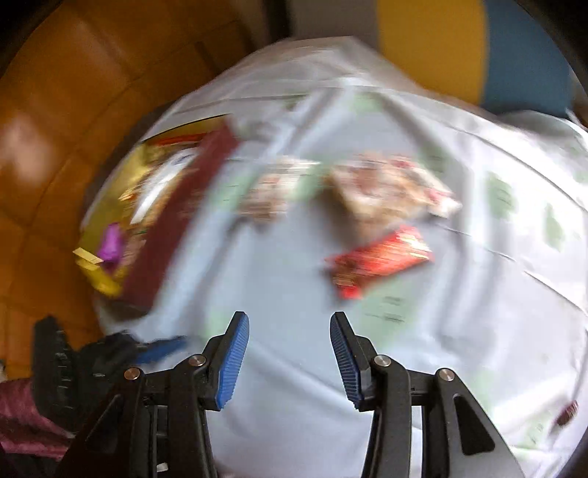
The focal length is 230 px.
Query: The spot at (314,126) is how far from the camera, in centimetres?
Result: 24.5 cm
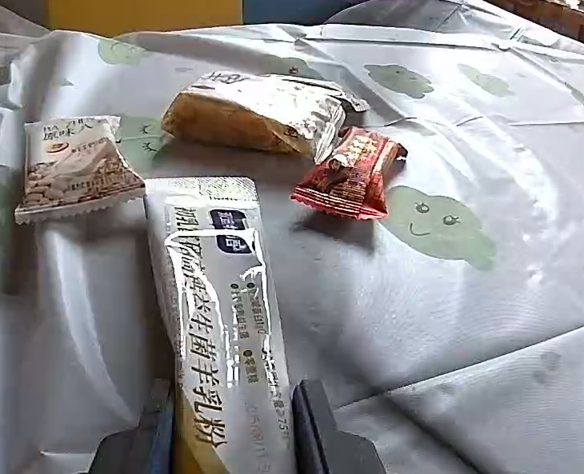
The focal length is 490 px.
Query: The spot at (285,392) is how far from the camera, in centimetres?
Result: 11.5 cm
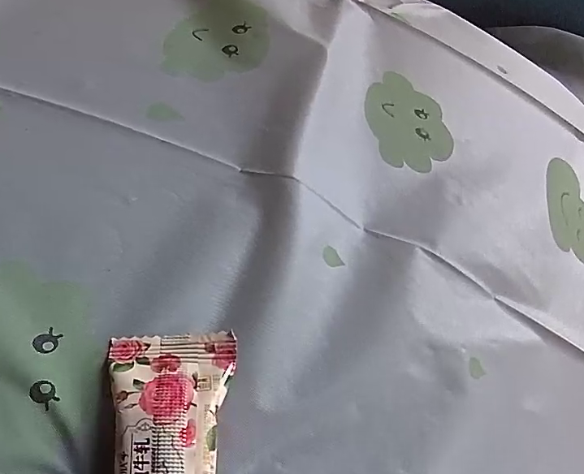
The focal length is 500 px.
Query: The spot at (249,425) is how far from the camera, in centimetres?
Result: 12.1 cm
